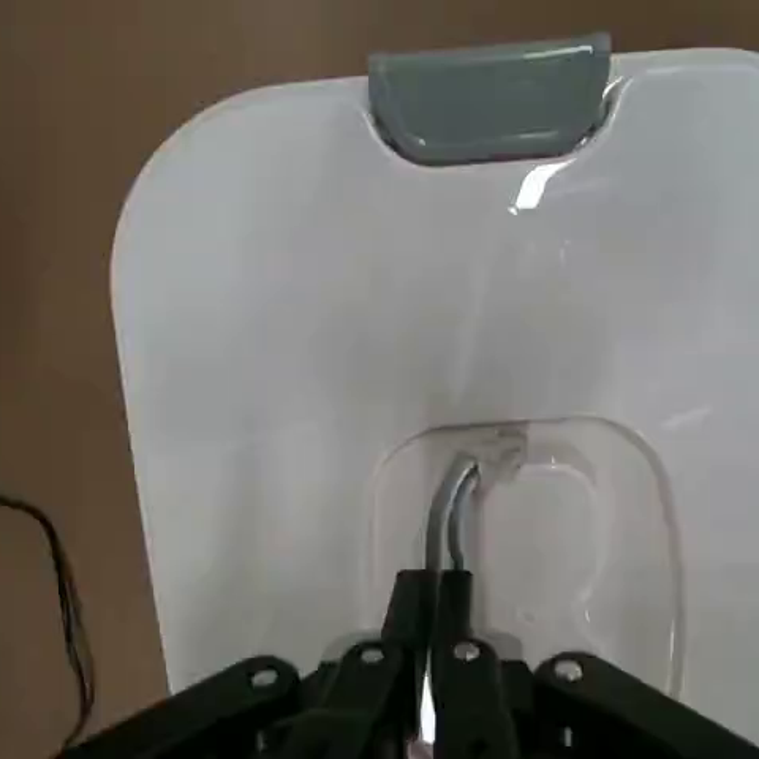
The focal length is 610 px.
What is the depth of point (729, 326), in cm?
16.6
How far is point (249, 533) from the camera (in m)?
0.175
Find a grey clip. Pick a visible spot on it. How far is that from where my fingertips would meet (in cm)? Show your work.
Where the fingertips would meet: pixel (438, 596), depth ≈ 15.6 cm
Grey clip: pixel (503, 101), depth ≈ 15.0 cm
Ahead = object depth - fingertip depth = 15.0 - 15.6 = -0.6 cm
Right of the fingertips ≈ 1.6 cm
Down from the fingertips ≈ -12.4 cm
Straight-line distance = sqrt(ahead^2 + right^2 + down^2) = sqrt((-0.6)^2 + 1.6^2 + (-12.4)^2) = 12.5 cm
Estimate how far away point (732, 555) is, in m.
0.175
